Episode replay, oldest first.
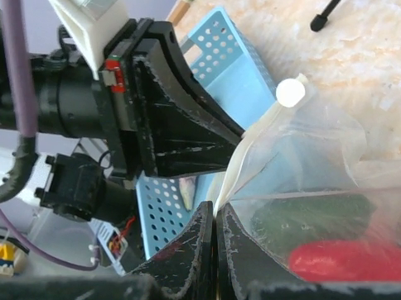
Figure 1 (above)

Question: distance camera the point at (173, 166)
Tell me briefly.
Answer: Roughly 26.5cm.

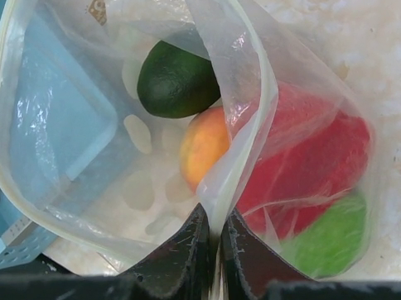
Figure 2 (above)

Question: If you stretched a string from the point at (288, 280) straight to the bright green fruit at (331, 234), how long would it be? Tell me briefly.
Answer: Approximately 23.5cm.

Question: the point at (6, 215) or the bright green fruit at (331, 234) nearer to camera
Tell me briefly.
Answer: Should be the bright green fruit at (331, 234).

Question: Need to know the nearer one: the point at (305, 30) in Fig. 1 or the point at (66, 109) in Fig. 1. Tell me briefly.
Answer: The point at (66, 109) in Fig. 1, I think.

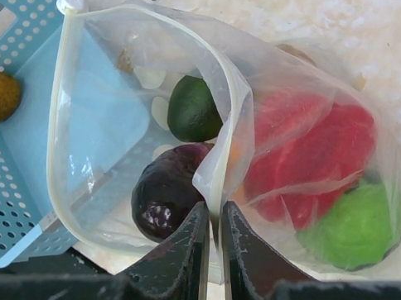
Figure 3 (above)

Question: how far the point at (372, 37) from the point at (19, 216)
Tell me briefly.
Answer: Estimated: 41.7cm.

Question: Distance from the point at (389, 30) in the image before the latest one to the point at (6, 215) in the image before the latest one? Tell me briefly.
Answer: Somewhere around 43.1cm.

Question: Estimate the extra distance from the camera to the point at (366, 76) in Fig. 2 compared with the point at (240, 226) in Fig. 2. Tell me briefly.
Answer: Around 19.2cm deeper.

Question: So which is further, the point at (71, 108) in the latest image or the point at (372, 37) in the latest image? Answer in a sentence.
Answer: I'd go with the point at (372, 37) in the latest image.

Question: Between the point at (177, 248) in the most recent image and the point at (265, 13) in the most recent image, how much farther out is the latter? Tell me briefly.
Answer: By about 29.3cm.

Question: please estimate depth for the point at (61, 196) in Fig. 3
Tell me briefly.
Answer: About 22.4cm.

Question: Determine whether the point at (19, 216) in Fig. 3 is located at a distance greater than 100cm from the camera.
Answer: no

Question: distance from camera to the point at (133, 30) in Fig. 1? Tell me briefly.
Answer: Close to 22.9cm.

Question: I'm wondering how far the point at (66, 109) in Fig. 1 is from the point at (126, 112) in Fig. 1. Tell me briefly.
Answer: Somewhere around 4.4cm.

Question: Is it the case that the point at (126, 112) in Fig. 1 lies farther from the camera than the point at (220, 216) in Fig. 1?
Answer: yes

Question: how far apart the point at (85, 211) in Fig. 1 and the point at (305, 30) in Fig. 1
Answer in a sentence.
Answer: That's roughly 38.9cm.

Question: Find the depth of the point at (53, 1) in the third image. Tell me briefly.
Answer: About 47.9cm.

